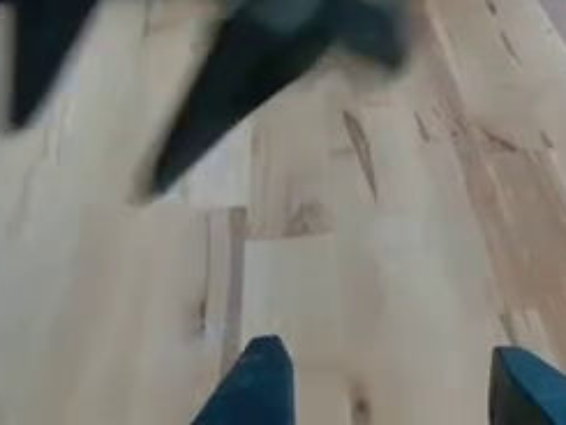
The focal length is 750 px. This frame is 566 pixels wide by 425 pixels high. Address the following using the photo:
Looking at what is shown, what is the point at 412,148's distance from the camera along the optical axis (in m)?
0.440

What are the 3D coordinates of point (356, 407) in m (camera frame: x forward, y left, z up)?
(0.081, -0.008, -0.021)

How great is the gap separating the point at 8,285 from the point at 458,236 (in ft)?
0.735

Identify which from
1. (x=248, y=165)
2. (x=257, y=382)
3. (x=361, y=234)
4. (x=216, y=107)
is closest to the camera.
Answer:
(x=257, y=382)

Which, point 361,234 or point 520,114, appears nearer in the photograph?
point 361,234

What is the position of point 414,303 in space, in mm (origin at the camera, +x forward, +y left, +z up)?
(340, -61, -42)

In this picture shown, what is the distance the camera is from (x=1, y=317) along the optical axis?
367 millimetres

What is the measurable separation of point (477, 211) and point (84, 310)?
0.661 ft

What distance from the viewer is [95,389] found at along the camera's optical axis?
0.325 m

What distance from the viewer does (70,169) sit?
0.462 metres

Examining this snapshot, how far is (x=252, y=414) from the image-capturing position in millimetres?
79

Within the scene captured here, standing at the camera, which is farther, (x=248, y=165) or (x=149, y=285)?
(x=248, y=165)

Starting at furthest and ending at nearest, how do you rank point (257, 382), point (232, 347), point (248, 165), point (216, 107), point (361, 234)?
point (248, 165) > point (361, 234) > point (232, 347) > point (216, 107) > point (257, 382)

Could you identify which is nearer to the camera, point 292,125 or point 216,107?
point 216,107

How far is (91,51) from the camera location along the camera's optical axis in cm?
59.2

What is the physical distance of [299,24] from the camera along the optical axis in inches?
9.60

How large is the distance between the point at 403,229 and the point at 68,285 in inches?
6.61

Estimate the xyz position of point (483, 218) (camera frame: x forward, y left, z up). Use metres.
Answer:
(0.381, -0.105, -0.003)

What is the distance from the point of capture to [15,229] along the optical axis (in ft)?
1.384

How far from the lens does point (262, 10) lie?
24.9cm

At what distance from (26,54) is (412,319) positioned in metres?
0.188

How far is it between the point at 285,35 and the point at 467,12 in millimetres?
376

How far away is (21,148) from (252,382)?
0.433 meters
